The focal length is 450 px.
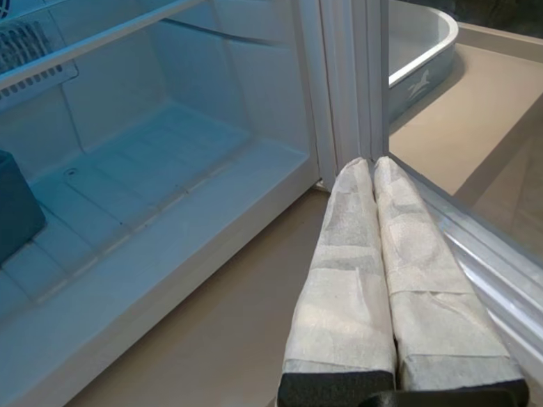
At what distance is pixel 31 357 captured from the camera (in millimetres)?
359

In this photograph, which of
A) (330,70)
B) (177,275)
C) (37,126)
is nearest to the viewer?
(330,70)

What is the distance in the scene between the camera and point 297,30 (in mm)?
337

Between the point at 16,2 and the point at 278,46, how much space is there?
243 mm

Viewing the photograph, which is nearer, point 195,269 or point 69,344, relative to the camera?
point 69,344

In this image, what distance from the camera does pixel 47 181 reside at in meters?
0.508

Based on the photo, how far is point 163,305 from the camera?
39.7cm

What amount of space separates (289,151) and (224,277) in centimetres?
13.6

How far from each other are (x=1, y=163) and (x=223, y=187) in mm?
187

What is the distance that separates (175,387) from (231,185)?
19.1cm

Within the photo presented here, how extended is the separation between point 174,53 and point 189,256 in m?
0.212

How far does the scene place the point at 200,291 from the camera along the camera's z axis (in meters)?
0.436

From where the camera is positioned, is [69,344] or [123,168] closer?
[69,344]

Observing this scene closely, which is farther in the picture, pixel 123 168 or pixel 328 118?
pixel 123 168

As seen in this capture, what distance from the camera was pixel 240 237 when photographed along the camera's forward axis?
1.437 feet

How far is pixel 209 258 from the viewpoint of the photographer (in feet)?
1.371

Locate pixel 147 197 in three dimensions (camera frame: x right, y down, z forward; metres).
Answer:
(-0.121, -0.007, 0.473)

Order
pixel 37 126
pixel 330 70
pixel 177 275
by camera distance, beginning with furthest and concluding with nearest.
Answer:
pixel 37 126 → pixel 177 275 → pixel 330 70

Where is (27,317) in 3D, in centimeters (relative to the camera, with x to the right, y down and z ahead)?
(-19.1, 9.0, 38.7)

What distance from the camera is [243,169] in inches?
18.73

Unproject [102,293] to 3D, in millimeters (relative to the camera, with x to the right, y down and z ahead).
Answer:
(-136, 73, 393)

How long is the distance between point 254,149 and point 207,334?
0.630 ft

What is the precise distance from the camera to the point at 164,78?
53.1cm
